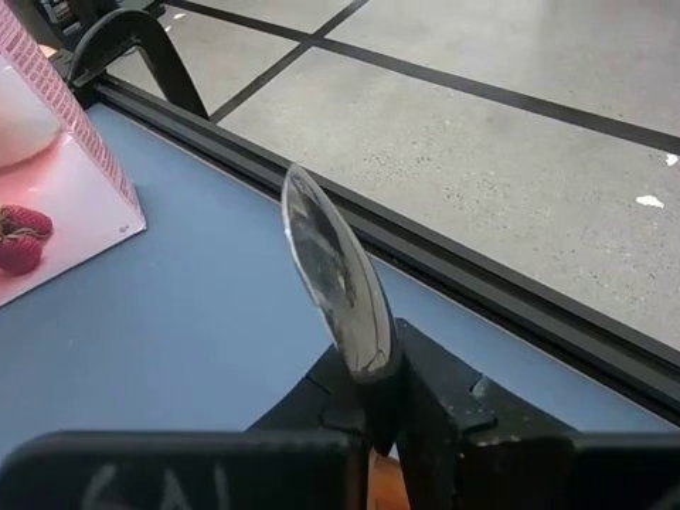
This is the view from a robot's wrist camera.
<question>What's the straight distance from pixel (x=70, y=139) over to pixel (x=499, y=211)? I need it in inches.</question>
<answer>48.1 in</answer>
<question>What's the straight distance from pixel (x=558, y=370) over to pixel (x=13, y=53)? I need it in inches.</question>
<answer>10.9 in</answer>
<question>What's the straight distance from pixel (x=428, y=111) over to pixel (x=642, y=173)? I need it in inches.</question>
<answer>26.6 in</answer>
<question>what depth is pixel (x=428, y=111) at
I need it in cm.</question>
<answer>159.3 cm</answer>
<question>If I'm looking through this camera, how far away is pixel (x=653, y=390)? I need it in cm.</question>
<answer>17.4 cm</answer>
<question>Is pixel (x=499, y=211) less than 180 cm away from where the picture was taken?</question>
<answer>yes</answer>
